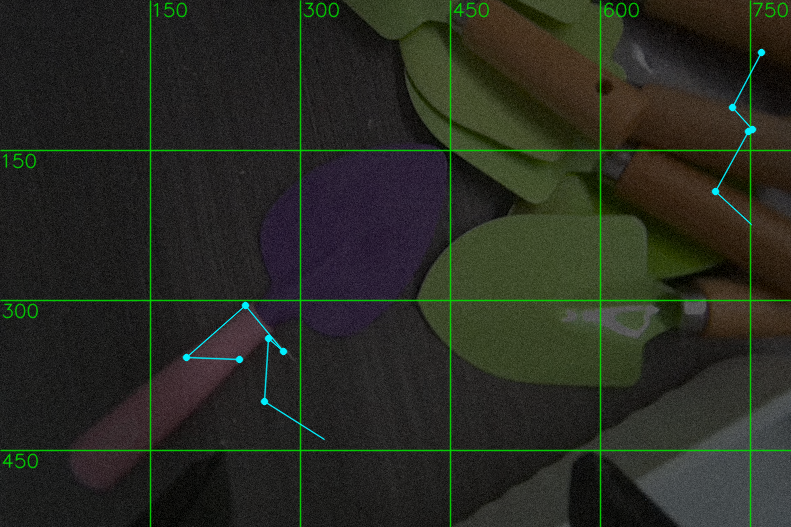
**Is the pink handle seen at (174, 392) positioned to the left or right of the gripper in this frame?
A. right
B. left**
B

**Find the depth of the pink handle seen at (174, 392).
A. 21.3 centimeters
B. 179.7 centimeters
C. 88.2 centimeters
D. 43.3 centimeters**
A

